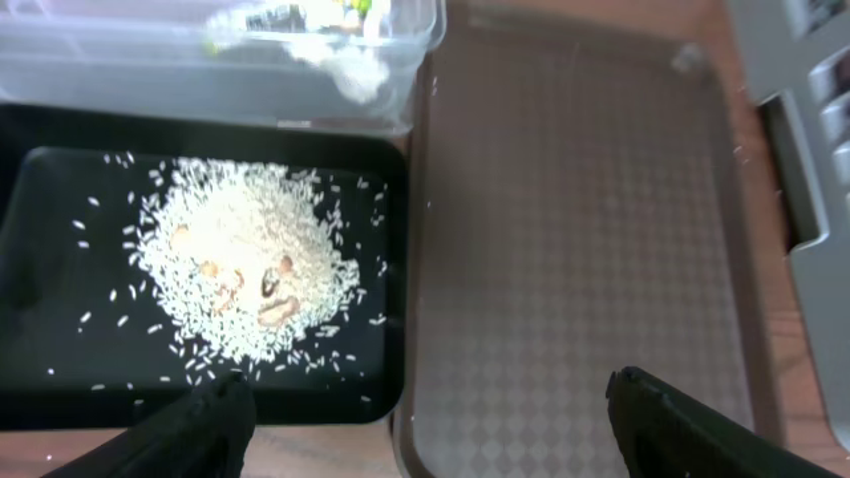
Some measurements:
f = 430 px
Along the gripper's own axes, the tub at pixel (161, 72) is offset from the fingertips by 17 centimetres to the left, 5 centimetres up and 21 centimetres forward.
